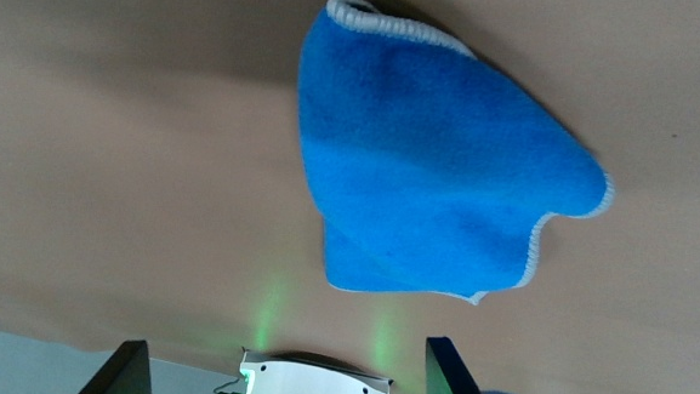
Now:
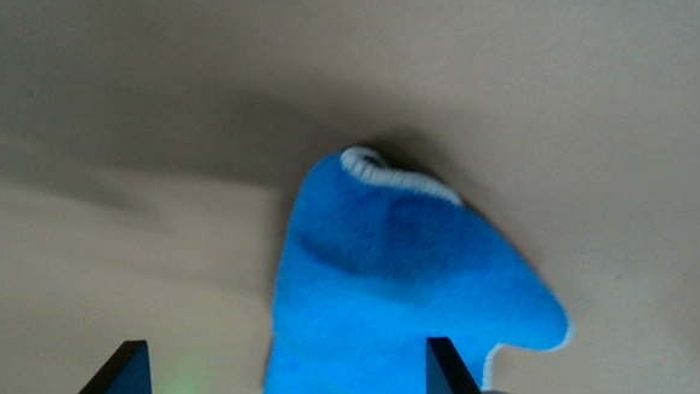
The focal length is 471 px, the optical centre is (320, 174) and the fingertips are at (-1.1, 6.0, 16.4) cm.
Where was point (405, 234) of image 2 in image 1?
[403, 83]
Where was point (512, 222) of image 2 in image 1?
[541, 80]
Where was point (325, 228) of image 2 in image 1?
[322, 81]
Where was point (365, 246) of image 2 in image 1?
[361, 96]
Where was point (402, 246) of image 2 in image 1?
[400, 96]
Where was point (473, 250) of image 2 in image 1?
[480, 98]
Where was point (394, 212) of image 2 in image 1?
[390, 61]
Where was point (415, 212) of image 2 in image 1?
[412, 60]
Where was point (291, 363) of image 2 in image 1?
[341, 238]
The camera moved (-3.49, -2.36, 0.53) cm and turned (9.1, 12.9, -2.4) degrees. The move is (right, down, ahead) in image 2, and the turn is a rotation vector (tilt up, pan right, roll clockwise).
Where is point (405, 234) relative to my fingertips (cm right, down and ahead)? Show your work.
Match in image 1: (403, 83)
Lens distortion: small
With the camera's turn undone = (403, 83) rotated by (-9.1, -12.9, 2.4) degrees = (297, 161)
Parallax in x = 297 - 405 = -108 px
Pixels from centre = 297 - 320 = -23 px
Depth = (focal length * move right - pixels from centre * move ahead) / parallax = (471 * (-3.49) - (-23) * 0.53) / (-108) = (-1643.79 - (-12.19)) / (-108) = -1631.6 / (-108) = 15.1 cm
Right of the camera = (x - centre x) * depth / focal length = (405 - 320) * 15.1 / 471 = 2.7 cm
Down from the camera = (y - centre y) * depth / focal length = (234 - 174) * 15.1 / 471 = 1.9 cm
From the fingertips = (right, down, depth) - fingertips = (2.7, 1.9, 15.1) - (-1.1, 6.0, 16.4) = (3.8, -4.1, -1.3) cm
Between the fingers? no
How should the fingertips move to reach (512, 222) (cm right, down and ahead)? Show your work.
Match in image 1: (541, 80)
Lens distortion: small
With the camera's turn undone = (541, 80) rotated by (-9.1, -12.9, 2.4) degrees = (421, 167)
Parallax in x = 421 - 512 = -91 px
Pixels from centre = 421 - 320 = 101 px
Depth = (focal length * move right - pixels from centre * move ahead) / parallax = (471 * (-3.49) - 101 * 0.53) / (-91) = (-1643.79 - 53.53) / (-91) = -1697.32 / (-91) = 18.7 cm
Right of the camera = (x - centre x) * depth / focal length = (512 - 320) * 18.7 / 471 = 7.6 cm
Down from the camera = (y - centre y) * depth / focal length = (222 - 174) * 18.7 / 471 = 1.9 cm
From the fingertips = (right, down, depth) - fingertips = (7.6, 1.9, 18.7) - (-1.1, 6.0, 16.4) = (8.7, -4.1, 2.3) cm
Between the fingers? no
